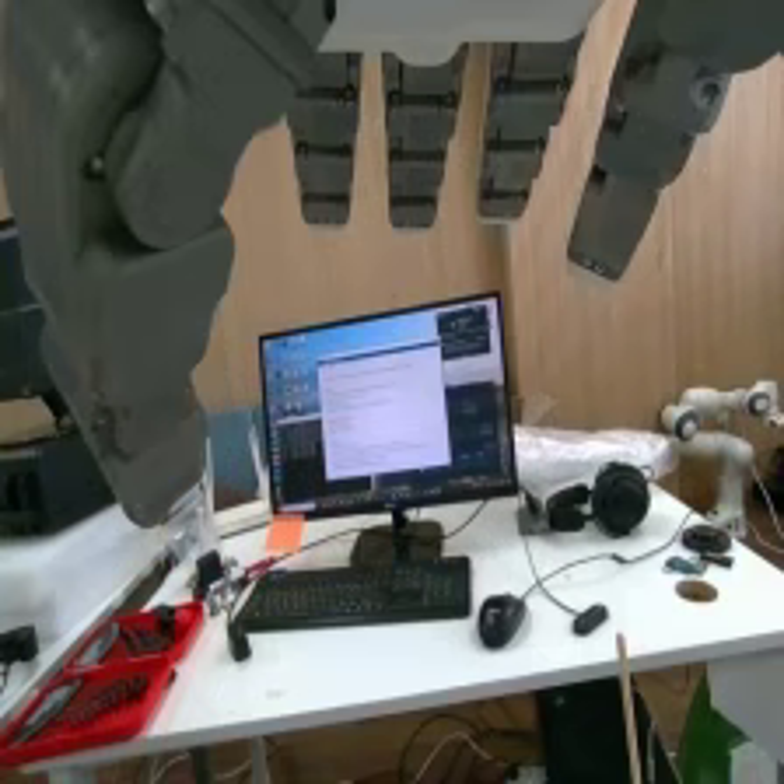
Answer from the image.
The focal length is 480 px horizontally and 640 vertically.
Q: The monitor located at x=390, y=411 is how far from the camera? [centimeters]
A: 103.5 cm
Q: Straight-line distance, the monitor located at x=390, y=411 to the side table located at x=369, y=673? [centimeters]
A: 42.7 cm
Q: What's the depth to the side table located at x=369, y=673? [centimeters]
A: 72.2 cm
